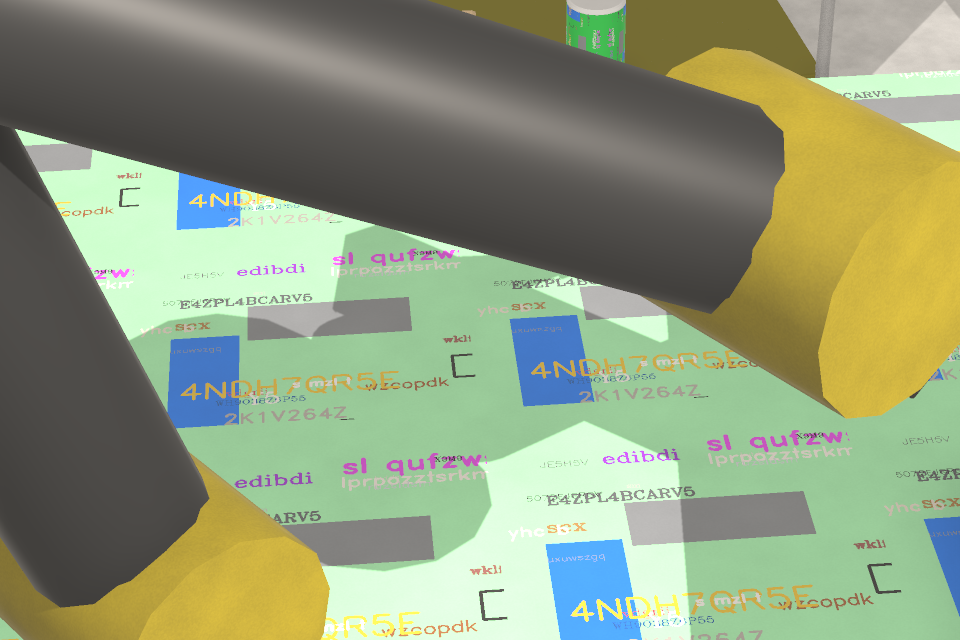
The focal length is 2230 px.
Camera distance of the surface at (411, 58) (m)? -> 0.570
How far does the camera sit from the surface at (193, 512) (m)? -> 0.685
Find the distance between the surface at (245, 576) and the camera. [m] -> 0.688
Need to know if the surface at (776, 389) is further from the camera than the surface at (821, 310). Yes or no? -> yes
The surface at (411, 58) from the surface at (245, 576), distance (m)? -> 0.196
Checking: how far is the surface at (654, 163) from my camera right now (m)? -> 0.601
